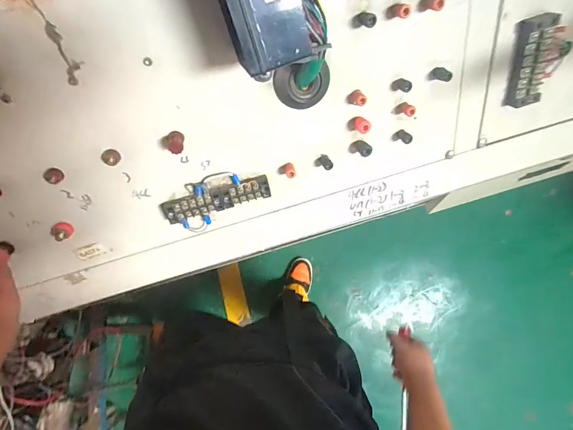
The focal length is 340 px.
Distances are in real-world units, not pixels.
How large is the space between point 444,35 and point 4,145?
0.441 metres

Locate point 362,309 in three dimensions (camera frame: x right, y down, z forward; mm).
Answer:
(313, 392, 1387)

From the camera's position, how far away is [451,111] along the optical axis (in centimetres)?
40.2

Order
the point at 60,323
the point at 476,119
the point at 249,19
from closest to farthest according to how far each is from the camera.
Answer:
the point at 249,19
the point at 476,119
the point at 60,323

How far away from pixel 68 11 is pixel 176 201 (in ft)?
0.618

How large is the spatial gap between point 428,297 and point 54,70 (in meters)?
1.446

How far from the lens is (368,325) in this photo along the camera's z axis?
4.531ft

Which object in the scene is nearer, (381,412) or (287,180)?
(287,180)

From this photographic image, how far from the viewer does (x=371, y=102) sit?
372 millimetres

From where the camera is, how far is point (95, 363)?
1.204m

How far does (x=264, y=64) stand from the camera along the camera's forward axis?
9.69 inches

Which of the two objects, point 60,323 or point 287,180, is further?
point 60,323

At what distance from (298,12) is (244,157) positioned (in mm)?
168

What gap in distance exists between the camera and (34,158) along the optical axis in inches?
12.94

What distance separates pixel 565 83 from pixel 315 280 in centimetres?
109.6

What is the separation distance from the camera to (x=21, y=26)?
27.1 cm

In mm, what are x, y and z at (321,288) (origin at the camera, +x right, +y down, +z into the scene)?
(143, 302, 1388)

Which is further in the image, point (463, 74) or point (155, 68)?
point (463, 74)

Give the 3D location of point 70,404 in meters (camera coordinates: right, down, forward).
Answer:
(-0.639, 0.563, 1.003)

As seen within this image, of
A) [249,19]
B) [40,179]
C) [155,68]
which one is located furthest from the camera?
[40,179]

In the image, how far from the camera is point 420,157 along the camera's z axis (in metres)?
0.423

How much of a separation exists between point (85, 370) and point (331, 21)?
4.480ft

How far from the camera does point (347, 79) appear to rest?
0.353 m
